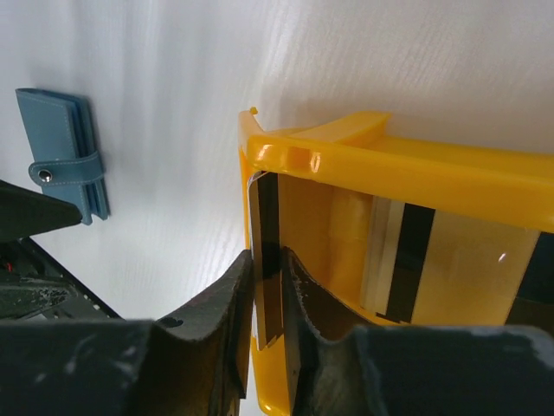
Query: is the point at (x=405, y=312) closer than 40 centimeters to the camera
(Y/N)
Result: Y
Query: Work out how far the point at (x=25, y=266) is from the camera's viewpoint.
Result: About 43.7 centimeters
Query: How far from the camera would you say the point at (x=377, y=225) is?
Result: About 15.5 centimeters
